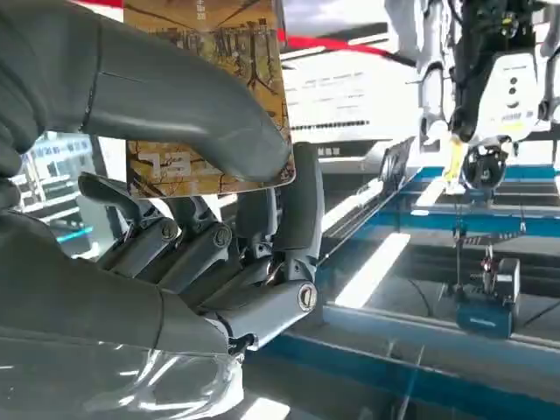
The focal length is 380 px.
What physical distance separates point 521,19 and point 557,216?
2532 millimetres

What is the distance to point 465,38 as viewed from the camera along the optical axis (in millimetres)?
1662

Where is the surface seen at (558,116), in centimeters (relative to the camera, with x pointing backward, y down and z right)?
(-171.9, -42.8, 127.8)

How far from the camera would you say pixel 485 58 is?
1615 millimetres

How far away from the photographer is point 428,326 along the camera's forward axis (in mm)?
2134

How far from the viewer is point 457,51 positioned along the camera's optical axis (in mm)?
1722

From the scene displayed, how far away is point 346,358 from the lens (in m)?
2.041

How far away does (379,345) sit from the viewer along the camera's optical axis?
2275 mm

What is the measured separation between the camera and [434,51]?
5.331 ft

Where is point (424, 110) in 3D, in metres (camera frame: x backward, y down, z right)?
(-1.708, -0.450, 0.655)

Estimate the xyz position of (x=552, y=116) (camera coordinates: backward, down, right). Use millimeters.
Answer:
(-1708, -425, 1242)

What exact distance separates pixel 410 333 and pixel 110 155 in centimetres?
270.8

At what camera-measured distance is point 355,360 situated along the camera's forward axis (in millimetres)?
2016

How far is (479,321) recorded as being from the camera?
6.130 feet
